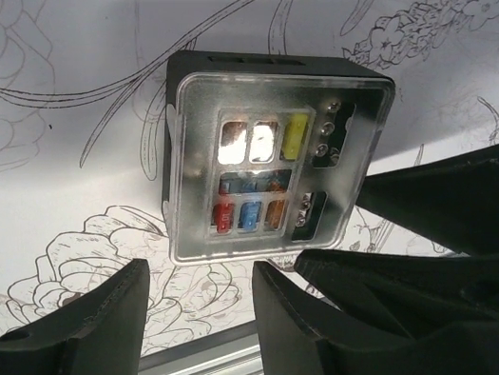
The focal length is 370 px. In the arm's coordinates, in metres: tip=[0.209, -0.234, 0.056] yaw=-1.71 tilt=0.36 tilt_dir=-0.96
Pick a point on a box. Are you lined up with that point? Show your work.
Box: pixel (272, 135)
Going straight down, the gripper lands at: (179, 240)
Gap right in the image ≈ 0.038 m
Gap up in the image ≈ 0.045 m
Image right, in the arm's axes = (cos(yaw), sin(yaw)) = (cos(-1.71), sin(-1.71)) = (-0.139, -0.990)
Image up, in the arm's axes = (-sin(yaw), cos(yaw)) = (0.990, -0.139)
Move = gap right × image right + gap up × image up = 0.038 × (-0.139, -0.990) + 0.045 × (0.990, -0.139) = (0.039, -0.044) m
New position = tip + move = (0.209, -0.234) + (0.039, -0.044) = (0.248, -0.278) m
Length of the move = √(0.039² + (-0.044)²) = 0.059 m
Lined up (within 0.02 m)? 0.059 ≥ 0.02, so no
